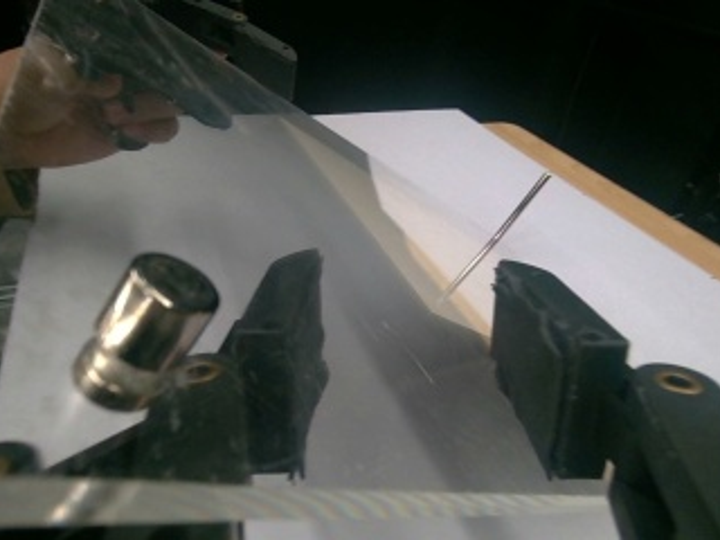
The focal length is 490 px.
Kindly provide the distance between point [556, 356] and point [703, 212]. Measure in millimeters. Answer in a sentence. Answer: The distance is about 1959 millimetres.
Kindly provide the distance between point [460, 93] and point [442, 199]. Measure in millimeters. Answer in a sentence. Answer: The distance is about 872 millimetres.
Kindly provide the distance between point [444, 138] and point [246, 64]. Measure in millimeters. Answer in a sentence. Answer: The distance is about 367 millimetres.
Which is closer: point [444, 138], point [556, 356]? Answer in a sentence. Answer: That's point [556, 356].
In this picture, how far from the camera is point [703, 212] (millimeters)? Tell me briefly. Answer: 1652 millimetres.
Depth of point [624, 444] from the viewer (millimeters)? Tell me briefly. Answer: 68 millimetres or so.
Which is nearer to us in this shot, point [246, 64] or point [460, 93]? Answer in a sentence. Answer: Point [246, 64] is nearer the lens.
